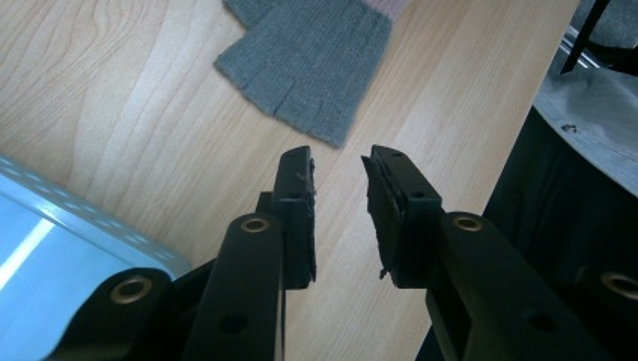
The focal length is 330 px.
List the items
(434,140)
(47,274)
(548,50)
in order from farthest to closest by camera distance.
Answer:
(548,50), (434,140), (47,274)

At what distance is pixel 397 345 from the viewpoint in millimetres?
204

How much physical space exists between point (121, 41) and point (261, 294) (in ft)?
0.673

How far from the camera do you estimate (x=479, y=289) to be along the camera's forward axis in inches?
2.20

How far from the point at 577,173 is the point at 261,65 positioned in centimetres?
25.2

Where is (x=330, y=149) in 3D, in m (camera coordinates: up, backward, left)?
(0.020, -0.213, -0.008)

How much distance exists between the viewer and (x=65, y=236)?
0.573 feet

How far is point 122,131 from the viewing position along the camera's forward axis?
0.189 metres

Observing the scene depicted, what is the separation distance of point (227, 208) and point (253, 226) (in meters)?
0.122

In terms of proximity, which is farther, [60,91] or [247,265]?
[60,91]

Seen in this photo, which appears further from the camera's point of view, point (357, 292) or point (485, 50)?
point (485, 50)

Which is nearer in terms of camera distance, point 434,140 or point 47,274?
point 47,274

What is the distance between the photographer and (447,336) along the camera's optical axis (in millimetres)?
69

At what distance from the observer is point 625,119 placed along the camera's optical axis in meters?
0.261

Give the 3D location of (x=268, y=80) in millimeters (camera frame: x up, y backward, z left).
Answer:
(64, -208, 31)

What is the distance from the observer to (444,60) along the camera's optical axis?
0.788 ft

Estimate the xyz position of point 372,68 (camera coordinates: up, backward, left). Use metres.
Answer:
(0.077, -0.225, -0.038)

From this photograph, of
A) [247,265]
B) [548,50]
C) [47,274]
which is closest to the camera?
[247,265]

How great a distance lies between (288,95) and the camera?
209 millimetres

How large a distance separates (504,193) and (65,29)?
312mm

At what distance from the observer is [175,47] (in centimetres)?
20.2

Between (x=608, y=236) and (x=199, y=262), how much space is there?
295 millimetres
